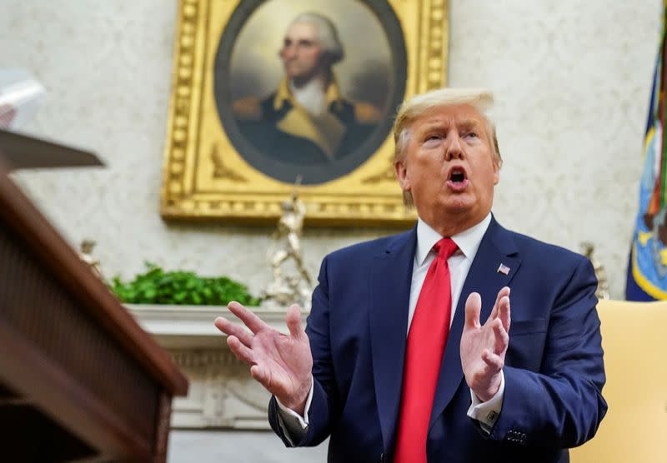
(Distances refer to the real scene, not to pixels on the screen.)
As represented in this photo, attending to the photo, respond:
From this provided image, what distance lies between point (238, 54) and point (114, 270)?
4.95 ft

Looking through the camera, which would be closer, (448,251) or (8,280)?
(8,280)

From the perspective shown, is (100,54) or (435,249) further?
(100,54)

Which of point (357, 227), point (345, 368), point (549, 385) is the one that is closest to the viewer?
point (549, 385)

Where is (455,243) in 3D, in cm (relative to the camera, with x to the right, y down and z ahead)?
(31, 3, 217)

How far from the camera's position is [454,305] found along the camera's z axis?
2039 millimetres

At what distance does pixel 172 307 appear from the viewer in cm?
452

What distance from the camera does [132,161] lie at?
530 centimetres

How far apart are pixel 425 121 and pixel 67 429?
168cm

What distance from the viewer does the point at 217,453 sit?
15.2ft

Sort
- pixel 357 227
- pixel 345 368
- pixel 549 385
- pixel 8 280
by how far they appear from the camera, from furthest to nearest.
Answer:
pixel 357 227, pixel 345 368, pixel 549 385, pixel 8 280

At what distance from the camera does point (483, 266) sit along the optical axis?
2.09 metres

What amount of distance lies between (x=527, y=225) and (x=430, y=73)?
1.06 metres

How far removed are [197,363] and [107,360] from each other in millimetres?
4058

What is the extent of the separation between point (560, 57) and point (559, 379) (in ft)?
12.3

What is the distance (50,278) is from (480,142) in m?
1.66

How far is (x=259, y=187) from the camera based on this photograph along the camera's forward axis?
5.12 metres

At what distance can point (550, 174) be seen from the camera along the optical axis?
5.09 metres

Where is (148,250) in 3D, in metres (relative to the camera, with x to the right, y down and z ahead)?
(-1.11, 0.11, 5.20)

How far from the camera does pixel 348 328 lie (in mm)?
2135

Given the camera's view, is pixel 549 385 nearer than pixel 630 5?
Yes

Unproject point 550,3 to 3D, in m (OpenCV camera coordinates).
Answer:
(1.32, -1.39, 5.29)

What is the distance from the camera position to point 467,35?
17.4 ft
